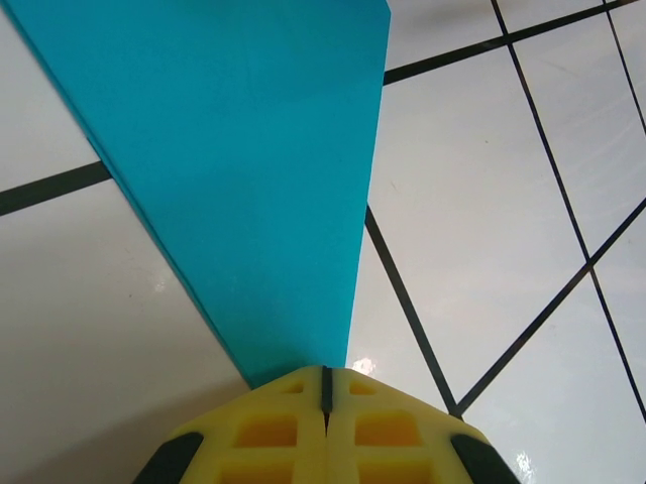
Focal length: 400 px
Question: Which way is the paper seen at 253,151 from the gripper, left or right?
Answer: Left.

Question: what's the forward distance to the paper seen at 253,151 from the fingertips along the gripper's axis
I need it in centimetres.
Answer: 2.6 centimeters.

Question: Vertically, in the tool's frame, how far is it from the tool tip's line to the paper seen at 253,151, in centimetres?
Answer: Up 5.0 centimeters.

